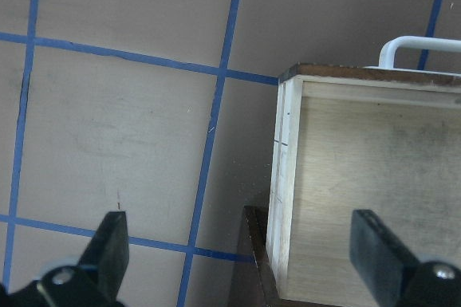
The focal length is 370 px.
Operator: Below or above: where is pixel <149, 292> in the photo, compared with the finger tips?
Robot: Below
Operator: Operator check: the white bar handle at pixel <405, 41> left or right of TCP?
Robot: Right
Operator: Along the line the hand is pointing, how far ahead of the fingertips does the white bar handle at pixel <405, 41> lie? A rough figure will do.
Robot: ~22 centimeters
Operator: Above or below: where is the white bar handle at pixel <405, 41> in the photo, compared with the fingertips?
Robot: Above
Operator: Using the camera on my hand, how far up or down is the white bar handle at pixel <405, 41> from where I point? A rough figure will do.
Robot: Up 7 centimeters
